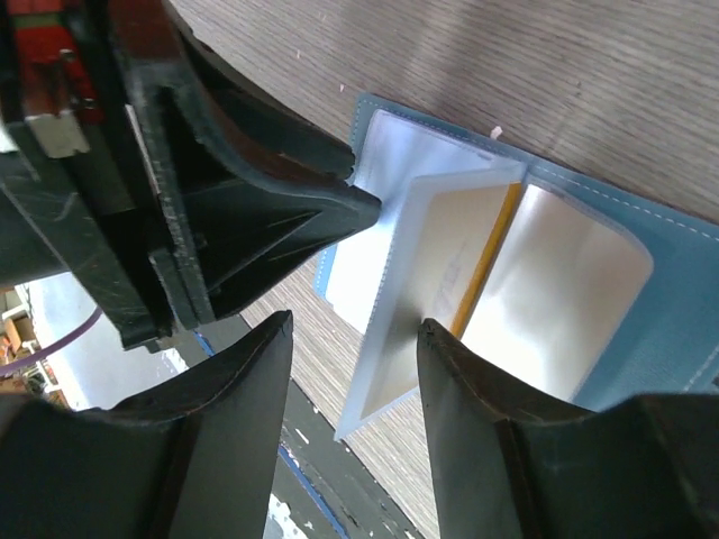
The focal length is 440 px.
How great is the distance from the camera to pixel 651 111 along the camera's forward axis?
0.125 m

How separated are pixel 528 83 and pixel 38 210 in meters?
0.142

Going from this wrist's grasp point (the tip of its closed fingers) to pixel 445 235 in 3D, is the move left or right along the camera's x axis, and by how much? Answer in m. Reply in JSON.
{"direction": "right", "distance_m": 0.028}

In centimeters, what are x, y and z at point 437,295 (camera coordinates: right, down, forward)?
(2.5, 0.9, 14.5)

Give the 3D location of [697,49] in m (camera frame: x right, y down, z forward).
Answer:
(0.089, -0.058, 0.116)

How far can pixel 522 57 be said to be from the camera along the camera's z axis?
0.477 feet

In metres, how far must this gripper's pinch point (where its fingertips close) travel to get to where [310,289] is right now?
0.103

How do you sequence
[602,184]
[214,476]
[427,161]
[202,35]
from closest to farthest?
[214,476] → [602,184] → [427,161] → [202,35]

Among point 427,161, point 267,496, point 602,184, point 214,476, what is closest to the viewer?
point 214,476

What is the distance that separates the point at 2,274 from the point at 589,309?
166mm

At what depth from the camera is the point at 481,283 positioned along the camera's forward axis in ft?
0.542

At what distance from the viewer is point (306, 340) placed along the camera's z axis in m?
0.262

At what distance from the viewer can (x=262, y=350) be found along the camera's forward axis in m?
0.105

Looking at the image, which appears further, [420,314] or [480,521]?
[420,314]

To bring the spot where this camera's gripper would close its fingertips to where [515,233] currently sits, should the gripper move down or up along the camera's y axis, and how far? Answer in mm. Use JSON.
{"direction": "up", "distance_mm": 31}

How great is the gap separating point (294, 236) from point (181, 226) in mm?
59

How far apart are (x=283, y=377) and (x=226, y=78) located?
0.090 meters

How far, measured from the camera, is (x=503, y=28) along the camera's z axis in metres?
0.148

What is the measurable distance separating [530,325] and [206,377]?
11.5cm

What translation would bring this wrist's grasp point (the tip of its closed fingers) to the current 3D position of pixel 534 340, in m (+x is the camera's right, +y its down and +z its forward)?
(0.065, 0.008, 0.008)

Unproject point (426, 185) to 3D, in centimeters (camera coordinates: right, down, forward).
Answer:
(1.7, -2.1, 11.2)

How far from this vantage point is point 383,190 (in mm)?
185

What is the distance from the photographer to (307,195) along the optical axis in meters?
0.135

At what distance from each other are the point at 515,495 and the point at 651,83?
0.399 ft

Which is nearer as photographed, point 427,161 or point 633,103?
point 633,103

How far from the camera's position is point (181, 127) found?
0.324ft

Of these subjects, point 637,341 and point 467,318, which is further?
point 467,318
